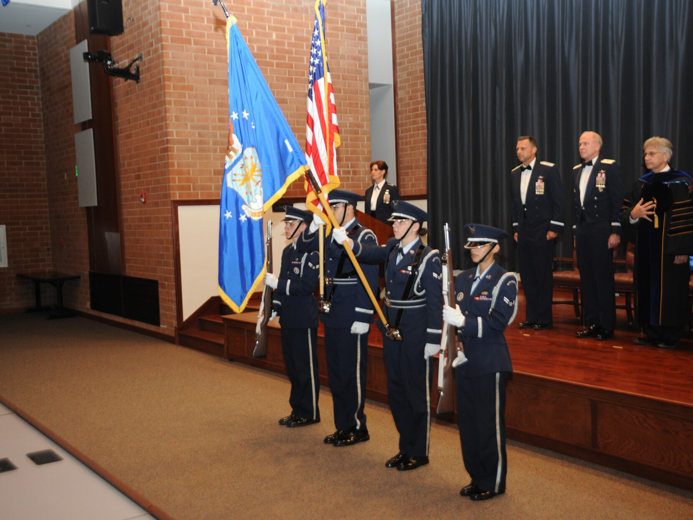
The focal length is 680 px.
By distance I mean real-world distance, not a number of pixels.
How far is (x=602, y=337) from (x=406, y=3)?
628 cm

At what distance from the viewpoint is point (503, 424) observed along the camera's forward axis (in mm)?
3403

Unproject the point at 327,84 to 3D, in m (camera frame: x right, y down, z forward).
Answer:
(-0.12, -1.12, 4.34)

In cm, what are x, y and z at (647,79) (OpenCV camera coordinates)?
(299, -180, 671)

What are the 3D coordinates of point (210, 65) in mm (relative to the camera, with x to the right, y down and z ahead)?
(-1546, -2215, 7725)

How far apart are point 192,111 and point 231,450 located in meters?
4.48

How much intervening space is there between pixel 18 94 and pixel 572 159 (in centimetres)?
855

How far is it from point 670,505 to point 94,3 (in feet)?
24.8

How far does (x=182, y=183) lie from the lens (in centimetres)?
764

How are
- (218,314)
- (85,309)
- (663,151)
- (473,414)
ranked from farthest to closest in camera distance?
(85,309) → (218,314) → (663,151) → (473,414)

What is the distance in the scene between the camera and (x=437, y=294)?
365 cm

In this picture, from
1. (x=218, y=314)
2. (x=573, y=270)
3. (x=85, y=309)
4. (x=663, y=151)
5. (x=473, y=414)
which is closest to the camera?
(x=473, y=414)

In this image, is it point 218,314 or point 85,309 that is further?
point 85,309

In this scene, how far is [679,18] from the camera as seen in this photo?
21.1 feet

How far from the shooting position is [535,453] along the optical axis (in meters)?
4.03

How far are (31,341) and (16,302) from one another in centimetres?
301

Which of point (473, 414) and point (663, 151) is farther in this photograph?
point (663, 151)

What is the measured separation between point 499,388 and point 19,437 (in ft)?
7.04

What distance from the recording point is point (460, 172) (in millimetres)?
8834

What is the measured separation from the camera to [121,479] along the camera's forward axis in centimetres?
397

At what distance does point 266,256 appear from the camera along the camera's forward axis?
4934 millimetres

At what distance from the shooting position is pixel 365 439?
4.39 m
